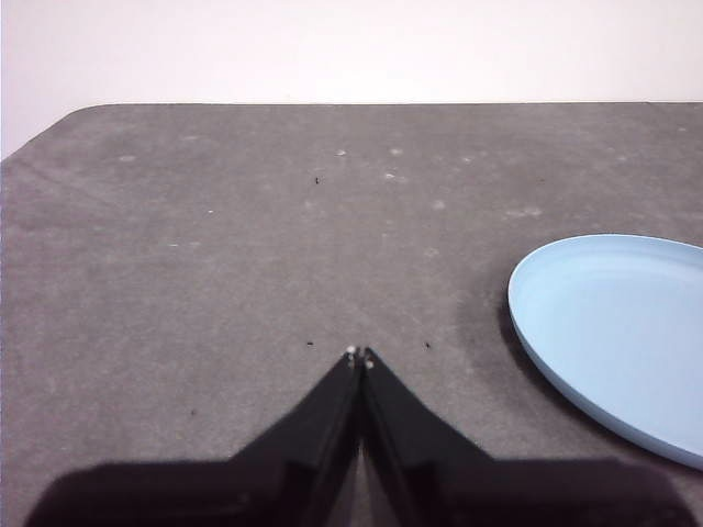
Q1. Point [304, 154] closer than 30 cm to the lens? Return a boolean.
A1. false

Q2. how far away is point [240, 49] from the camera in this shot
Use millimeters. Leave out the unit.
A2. 703

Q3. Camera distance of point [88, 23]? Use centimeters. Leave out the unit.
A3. 67.3

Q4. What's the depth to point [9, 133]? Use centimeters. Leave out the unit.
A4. 73.9

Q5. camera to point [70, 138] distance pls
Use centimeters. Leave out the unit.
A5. 60.3

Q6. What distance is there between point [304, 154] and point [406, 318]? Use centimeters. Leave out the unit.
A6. 31.1

